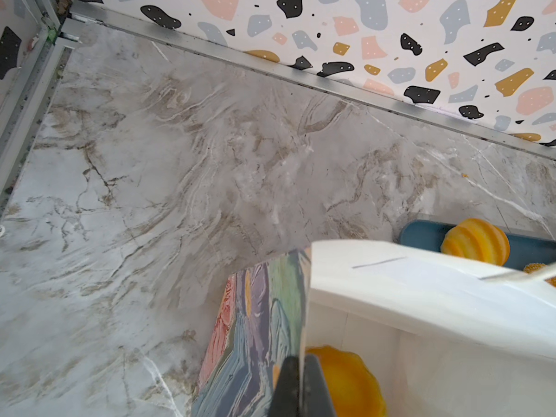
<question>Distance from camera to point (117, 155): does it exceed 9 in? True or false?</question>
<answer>true</answer>
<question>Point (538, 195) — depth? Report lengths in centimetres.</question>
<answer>49 cm</answer>
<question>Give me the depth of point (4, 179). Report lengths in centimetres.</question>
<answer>34 cm</answer>
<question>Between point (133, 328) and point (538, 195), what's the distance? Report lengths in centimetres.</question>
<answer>61 cm</answer>
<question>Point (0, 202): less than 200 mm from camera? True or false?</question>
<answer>false</answer>
